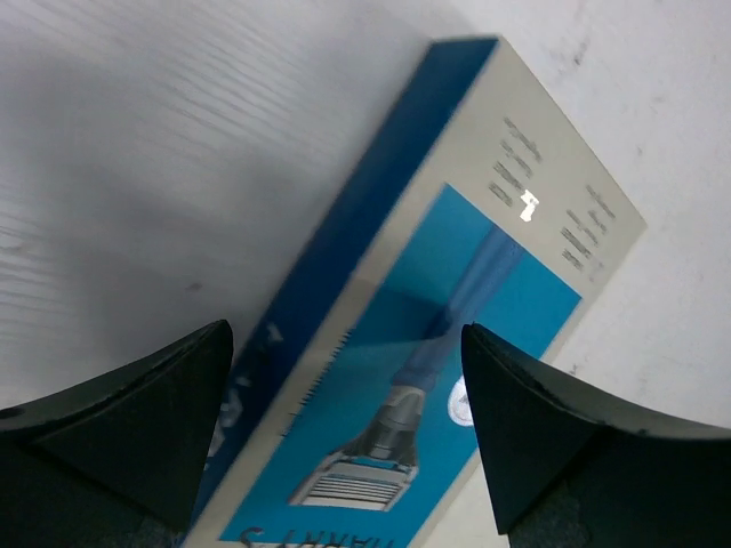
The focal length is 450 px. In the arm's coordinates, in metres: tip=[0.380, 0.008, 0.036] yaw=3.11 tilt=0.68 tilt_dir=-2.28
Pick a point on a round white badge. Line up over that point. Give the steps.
Round white badge: at (458, 405)
Going straight down, the gripper lands at: (348, 330)
Offset right in the image ≈ 0.041 m
Offset up in the image ≈ -0.037 m
Image right, in the arm's axes = (cos(yaw), sin(yaw)) = (cos(3.11), sin(3.11)) = (-1.000, 0.032)
Image up, in the arm's axes = (-sin(yaw), cos(yaw)) = (-0.032, -1.000)
Move = offset right × image right + offset up × image up = 0.041 × (-1.000, 0.032) + (-0.037) × (-0.032, -1.000) = (-0.040, 0.038) m
Target = tip + move = (0.380, 0.008) + (-0.040, 0.038) = (0.340, 0.046) m
Distance to move = √((-0.040)² + 0.038²) = 0.055 m
Lined up to begin with (within 0.02 m)? 0.055 ≥ 0.02, so no
